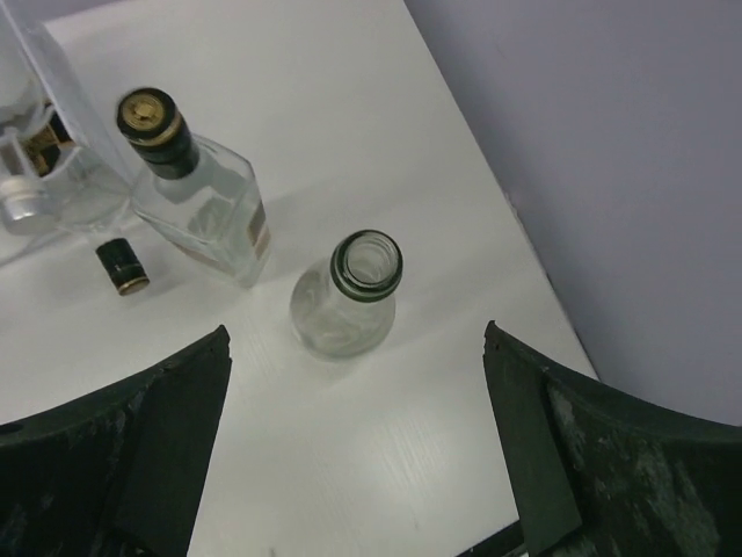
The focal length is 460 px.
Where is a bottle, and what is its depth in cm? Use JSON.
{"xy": [197, 194], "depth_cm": 27.8}
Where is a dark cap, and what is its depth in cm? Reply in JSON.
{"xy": [117, 255], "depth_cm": 41.0}
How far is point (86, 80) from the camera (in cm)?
49.6
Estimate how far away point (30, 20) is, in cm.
37.5
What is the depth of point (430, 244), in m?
0.516
